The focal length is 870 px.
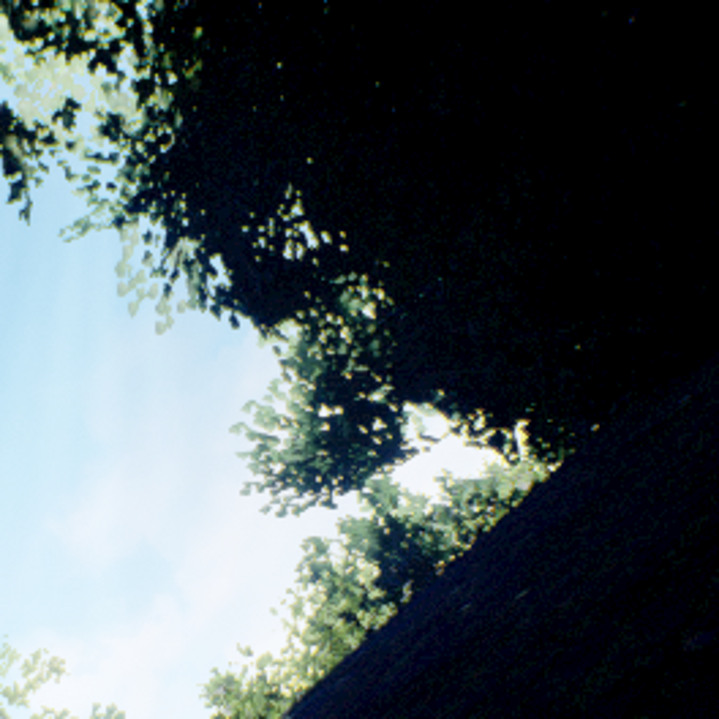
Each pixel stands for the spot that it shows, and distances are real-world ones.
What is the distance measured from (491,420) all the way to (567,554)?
17598 mm

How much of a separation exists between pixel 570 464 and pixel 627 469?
4.29 metres

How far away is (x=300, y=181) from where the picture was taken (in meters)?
14.3

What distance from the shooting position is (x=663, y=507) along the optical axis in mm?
5823

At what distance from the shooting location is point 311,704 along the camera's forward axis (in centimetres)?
710

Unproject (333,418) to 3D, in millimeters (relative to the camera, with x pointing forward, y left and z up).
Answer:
(18174, 545, -1238)

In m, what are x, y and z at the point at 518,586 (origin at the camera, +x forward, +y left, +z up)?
(6.31, -1.11, -1.62)

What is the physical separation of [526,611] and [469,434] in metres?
20.0

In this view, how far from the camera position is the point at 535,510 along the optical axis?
401 inches

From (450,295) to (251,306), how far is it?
361 cm

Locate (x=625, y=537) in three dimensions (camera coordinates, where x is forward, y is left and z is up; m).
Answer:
(5.66, -1.59, -1.12)

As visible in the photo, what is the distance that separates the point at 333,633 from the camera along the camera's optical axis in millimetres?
70308

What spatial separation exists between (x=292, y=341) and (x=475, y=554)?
11167 millimetres

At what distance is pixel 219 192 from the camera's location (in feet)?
50.0

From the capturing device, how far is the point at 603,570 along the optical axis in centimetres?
516

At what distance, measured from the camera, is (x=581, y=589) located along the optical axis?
5039 mm

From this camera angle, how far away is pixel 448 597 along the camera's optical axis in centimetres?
800
